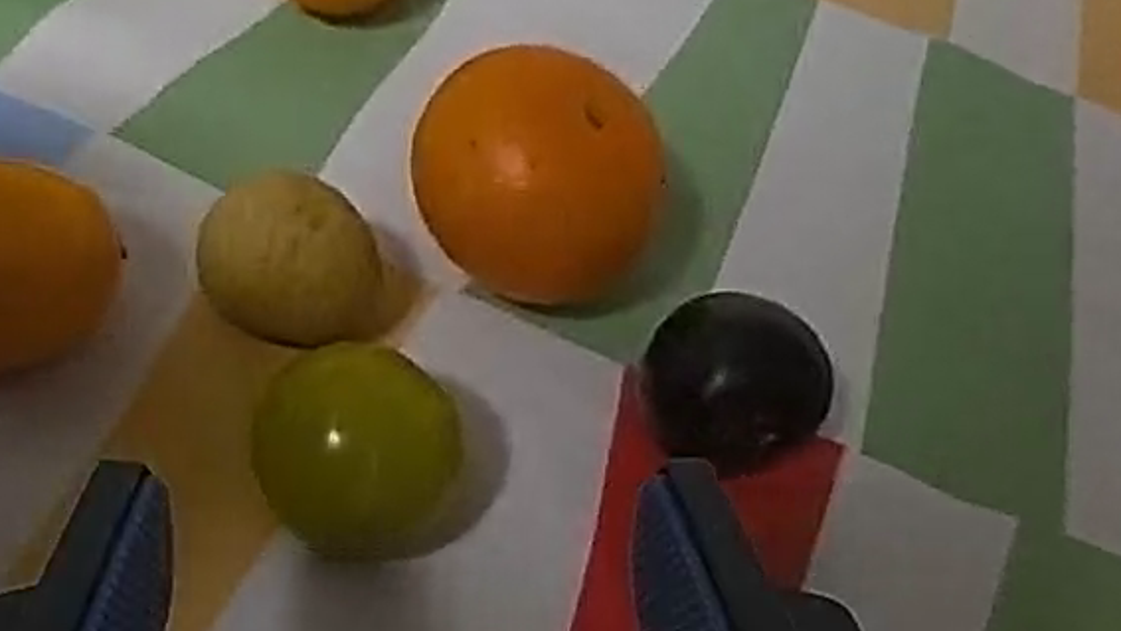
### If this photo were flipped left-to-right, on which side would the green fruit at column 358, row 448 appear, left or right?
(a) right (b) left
(a)

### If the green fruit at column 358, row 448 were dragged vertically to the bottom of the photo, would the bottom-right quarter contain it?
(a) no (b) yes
(a)

